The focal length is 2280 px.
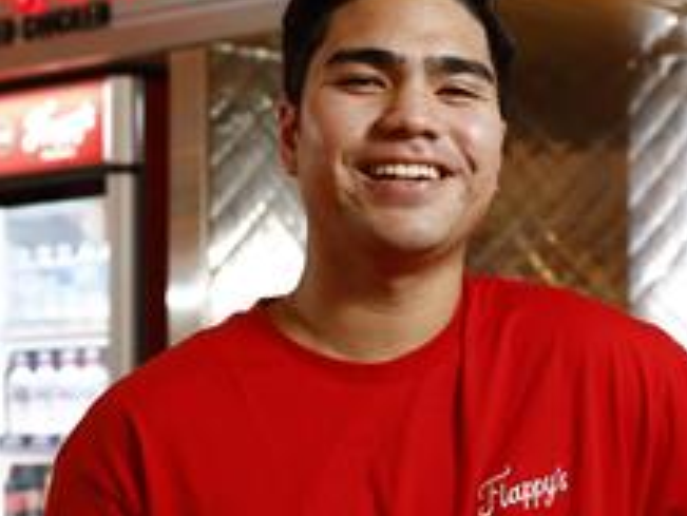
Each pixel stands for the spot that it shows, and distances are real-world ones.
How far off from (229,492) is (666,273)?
4615 mm

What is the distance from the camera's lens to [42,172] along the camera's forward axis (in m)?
6.59

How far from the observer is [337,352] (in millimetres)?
1980

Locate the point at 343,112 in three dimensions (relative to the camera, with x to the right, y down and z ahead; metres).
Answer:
(0.00, -0.12, 1.89)

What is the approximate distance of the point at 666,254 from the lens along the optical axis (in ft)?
21.0

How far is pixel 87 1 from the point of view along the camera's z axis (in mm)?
6424

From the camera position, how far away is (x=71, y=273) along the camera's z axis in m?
6.65

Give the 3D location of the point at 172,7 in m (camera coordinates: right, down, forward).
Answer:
(-0.46, -0.68, 6.22)

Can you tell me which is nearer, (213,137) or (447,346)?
(447,346)

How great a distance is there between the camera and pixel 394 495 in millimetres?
1890

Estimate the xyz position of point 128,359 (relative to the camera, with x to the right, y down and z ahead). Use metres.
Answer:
(-0.60, 0.28, 6.35)

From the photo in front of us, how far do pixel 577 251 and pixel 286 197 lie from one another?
0.88 m

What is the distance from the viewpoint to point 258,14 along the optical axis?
593cm

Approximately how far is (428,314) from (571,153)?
15.4 feet

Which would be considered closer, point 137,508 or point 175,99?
point 137,508

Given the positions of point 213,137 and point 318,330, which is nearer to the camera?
point 318,330

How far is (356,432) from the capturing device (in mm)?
1921

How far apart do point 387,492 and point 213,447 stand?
0.49 ft

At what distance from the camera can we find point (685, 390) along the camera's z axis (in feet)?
6.63

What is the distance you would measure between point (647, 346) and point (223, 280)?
424 centimetres

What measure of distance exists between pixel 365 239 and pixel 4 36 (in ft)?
15.9
